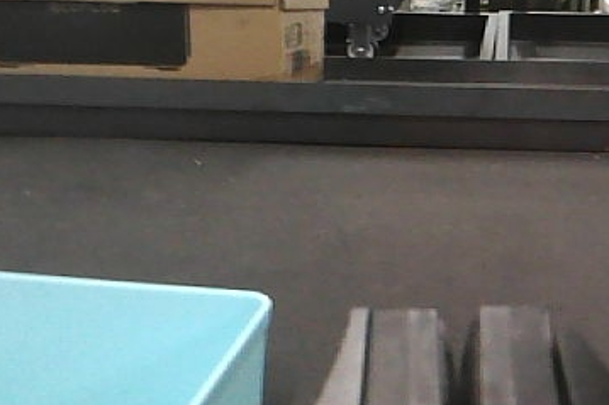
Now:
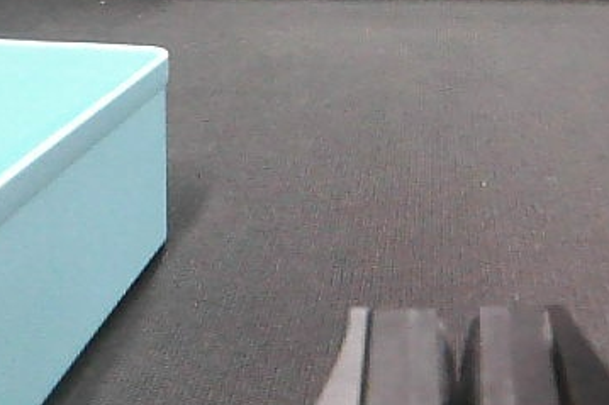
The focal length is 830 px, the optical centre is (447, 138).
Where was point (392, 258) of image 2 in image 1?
out of view
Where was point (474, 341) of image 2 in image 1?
on the gripper
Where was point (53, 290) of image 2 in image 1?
out of view
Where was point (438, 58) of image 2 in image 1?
[500, 236]
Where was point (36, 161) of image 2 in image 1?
out of view
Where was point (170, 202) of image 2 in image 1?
out of view
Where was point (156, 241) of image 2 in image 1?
out of view
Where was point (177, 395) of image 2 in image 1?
out of view
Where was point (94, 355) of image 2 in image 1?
out of view
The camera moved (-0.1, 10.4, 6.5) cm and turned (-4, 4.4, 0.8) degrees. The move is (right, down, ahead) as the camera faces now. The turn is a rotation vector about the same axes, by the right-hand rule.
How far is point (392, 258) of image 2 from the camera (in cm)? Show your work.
In image 1: out of view, so can't triangulate
Depth by eye: about 42.1 cm
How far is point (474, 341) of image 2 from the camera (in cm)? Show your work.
In image 1: it moves with the camera, so can't triangulate
Depth by eye: about 10.3 cm
